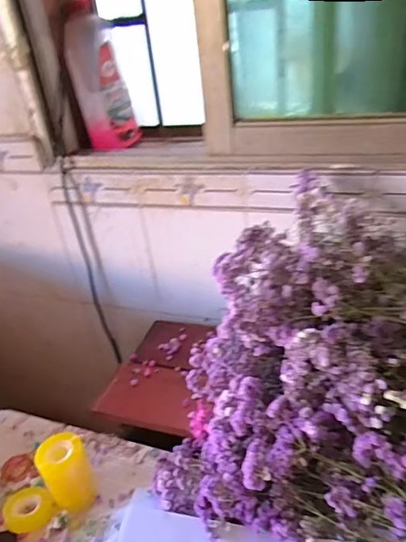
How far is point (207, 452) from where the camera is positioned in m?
0.555

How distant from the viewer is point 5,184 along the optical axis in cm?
95.0

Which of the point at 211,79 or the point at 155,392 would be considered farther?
the point at 155,392

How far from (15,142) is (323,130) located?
0.584m

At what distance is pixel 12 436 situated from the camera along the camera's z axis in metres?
0.728

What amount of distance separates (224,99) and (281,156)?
0.128m

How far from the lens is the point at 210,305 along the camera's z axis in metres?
0.875

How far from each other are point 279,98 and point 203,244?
0.340m

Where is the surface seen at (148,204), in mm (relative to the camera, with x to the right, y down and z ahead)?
(-100, -121, 831)

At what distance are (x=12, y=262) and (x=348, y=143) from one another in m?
0.779

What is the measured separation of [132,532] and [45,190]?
0.659 meters

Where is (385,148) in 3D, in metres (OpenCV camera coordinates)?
(0.274, -0.182, 0.687)

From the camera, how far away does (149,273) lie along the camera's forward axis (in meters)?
0.924

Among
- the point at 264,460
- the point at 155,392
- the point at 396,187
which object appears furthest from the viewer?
the point at 155,392

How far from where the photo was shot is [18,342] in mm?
1365

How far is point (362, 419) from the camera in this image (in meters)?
0.513

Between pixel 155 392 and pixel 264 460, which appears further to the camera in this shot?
pixel 155 392

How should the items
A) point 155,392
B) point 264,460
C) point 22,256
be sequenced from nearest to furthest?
point 264,460, point 155,392, point 22,256

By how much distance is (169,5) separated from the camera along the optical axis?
3.189ft

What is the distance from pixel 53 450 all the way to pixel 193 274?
0.409 meters

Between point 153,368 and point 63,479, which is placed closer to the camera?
point 63,479

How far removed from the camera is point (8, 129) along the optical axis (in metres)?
0.878

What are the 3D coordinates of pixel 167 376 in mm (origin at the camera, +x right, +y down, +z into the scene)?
(-64, 192, 822)
